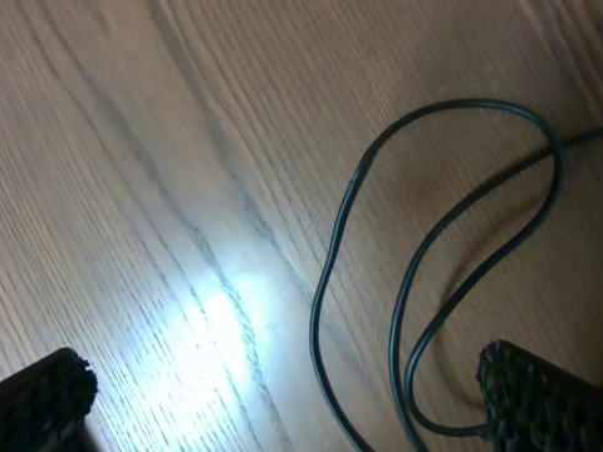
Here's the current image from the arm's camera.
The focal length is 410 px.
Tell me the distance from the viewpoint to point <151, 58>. 26.8 cm
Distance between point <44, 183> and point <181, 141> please 10.9 cm
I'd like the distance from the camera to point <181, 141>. 26.7 cm
